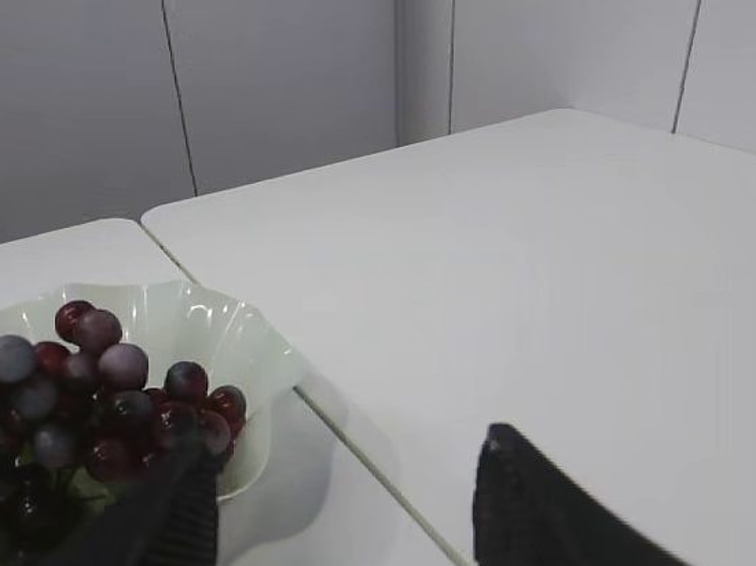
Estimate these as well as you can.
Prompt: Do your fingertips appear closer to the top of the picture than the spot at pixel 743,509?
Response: Yes.

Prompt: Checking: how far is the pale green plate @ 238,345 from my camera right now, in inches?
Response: 14.9 inches.

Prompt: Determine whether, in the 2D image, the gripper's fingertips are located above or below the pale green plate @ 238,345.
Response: Below.

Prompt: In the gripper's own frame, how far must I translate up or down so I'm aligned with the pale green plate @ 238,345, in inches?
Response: Down 4.1 inches.

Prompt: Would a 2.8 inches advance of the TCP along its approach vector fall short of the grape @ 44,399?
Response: Yes.

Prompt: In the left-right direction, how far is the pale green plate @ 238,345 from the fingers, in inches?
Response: Left 2.2 inches.

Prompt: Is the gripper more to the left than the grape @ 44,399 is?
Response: No.

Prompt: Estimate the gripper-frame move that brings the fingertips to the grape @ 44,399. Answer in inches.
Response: Left 4.6 inches, down 2.9 inches, forward 5.2 inches.

